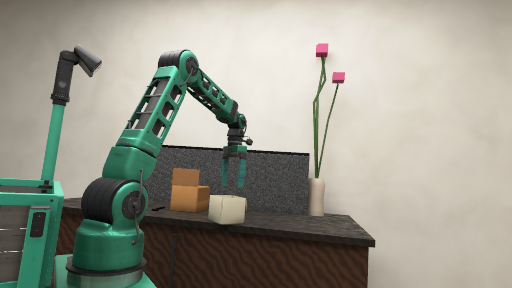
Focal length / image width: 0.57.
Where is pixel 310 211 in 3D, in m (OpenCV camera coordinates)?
(0.326, 0.403, 1.764)

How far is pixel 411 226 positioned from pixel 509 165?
691mm

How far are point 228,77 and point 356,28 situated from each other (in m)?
0.972

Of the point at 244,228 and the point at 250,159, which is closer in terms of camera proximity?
the point at 244,228

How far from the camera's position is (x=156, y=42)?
2.345 m

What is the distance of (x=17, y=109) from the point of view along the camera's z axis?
8.236 ft

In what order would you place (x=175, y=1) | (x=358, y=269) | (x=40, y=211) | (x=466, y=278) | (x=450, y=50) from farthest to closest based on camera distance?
1. (x=175, y=1)
2. (x=450, y=50)
3. (x=466, y=278)
4. (x=358, y=269)
5. (x=40, y=211)

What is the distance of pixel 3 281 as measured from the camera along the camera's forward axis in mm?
500

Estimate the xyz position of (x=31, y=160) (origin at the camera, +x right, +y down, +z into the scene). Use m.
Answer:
(-1.845, 0.136, 2.425)

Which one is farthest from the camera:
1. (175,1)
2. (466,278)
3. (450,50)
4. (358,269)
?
(175,1)

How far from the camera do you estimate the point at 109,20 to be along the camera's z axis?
2.449 metres

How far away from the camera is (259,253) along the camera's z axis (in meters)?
1.228

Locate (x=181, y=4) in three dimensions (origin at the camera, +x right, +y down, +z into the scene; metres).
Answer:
(-0.592, -1.108, 2.344)

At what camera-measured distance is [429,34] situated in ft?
6.490

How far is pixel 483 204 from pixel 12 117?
3582 mm

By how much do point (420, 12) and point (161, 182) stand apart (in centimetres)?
207.8

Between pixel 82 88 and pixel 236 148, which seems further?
pixel 82 88

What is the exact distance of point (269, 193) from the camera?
70.34 inches

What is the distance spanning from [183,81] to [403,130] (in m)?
1.574

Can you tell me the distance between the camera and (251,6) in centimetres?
223.4

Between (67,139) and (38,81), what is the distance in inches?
23.67

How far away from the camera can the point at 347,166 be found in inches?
77.70

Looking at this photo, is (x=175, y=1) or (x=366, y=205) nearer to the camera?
(x=366, y=205)
